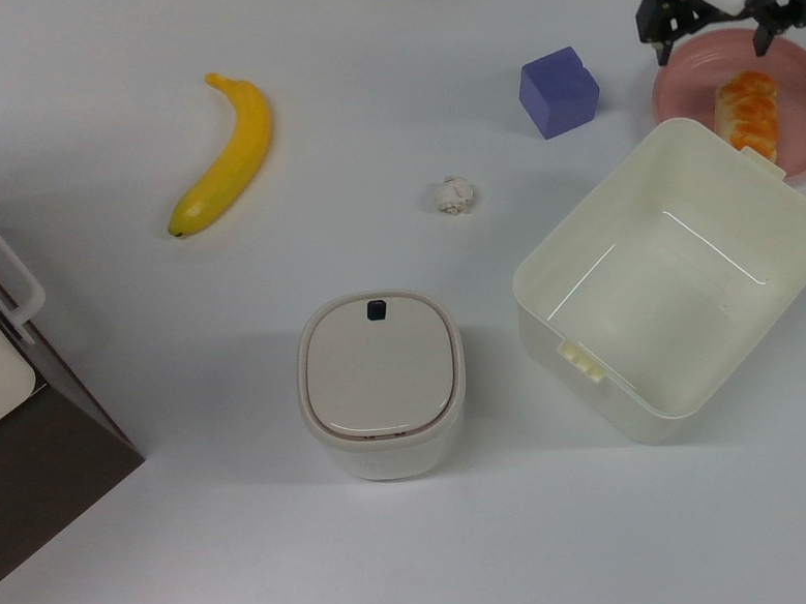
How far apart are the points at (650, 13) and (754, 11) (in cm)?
8.8
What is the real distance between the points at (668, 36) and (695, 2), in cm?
4.7
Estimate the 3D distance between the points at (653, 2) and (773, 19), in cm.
10.7
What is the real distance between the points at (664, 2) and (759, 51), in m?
0.14
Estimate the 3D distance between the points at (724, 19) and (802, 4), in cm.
6.6
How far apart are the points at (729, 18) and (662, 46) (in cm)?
6.5
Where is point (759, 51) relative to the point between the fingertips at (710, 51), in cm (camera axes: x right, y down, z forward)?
4.4, 0.2, -0.8
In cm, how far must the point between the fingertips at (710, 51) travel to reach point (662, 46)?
5.7
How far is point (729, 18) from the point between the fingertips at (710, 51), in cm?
6.7
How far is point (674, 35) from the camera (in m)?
0.81
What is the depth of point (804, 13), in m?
0.81
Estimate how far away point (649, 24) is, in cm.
79.3
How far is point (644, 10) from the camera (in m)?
0.81
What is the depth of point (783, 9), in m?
0.82
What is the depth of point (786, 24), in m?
0.83
